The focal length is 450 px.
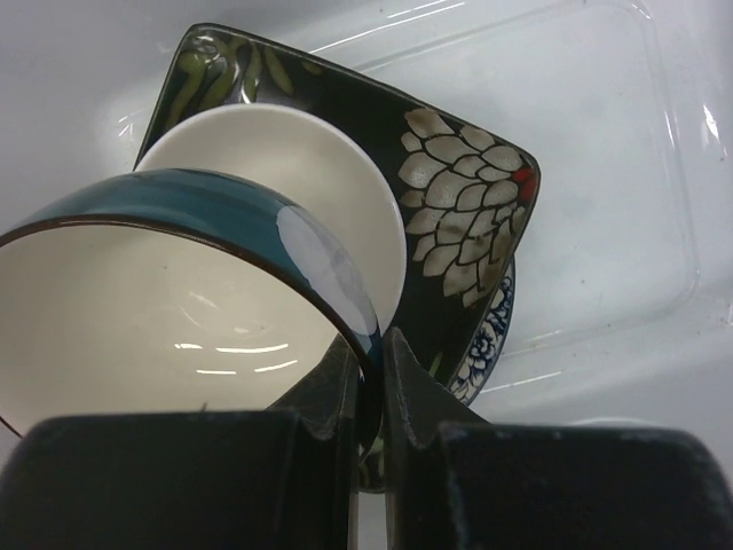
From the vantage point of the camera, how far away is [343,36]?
0.269m

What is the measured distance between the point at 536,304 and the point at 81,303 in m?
0.247

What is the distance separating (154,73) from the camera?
10.76 inches

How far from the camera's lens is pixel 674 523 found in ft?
0.096

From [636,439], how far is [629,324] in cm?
29.3

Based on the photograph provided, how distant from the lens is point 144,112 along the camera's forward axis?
27.7cm

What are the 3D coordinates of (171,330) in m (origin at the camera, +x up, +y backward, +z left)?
(-0.017, -0.159, 0.072)

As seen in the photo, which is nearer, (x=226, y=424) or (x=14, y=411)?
(x=226, y=424)

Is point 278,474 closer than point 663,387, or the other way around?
point 278,474

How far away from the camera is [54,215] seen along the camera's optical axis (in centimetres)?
9.7

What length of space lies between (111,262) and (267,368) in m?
0.062

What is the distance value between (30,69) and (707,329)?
1.521 feet

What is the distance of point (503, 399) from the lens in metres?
0.302

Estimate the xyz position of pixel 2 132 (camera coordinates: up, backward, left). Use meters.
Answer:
(0.101, -0.300, 0.251)

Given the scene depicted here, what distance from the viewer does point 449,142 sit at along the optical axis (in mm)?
216

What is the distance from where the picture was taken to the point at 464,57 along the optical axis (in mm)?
267

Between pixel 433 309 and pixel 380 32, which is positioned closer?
pixel 433 309

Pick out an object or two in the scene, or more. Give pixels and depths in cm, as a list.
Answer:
- dark floral square plate [470,229]: 22.6 cm
- teal-banded bowl [172,332]: 15.9 cm
